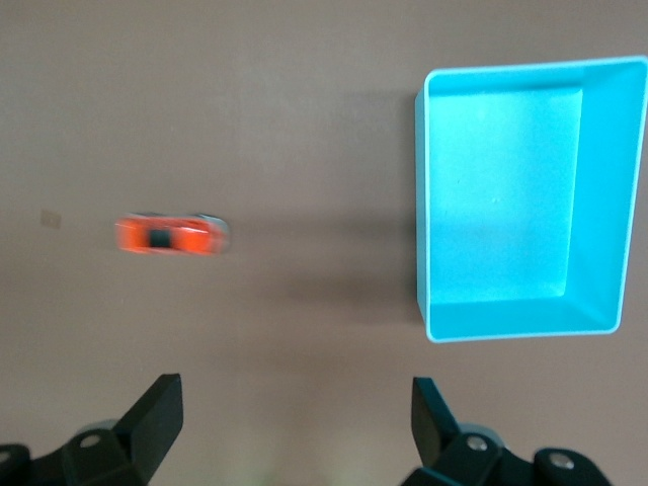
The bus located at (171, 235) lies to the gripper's left.
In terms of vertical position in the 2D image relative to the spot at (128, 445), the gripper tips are further up.
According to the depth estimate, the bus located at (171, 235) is 54.4 centimeters from the camera.
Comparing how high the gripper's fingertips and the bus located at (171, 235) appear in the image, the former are lower.
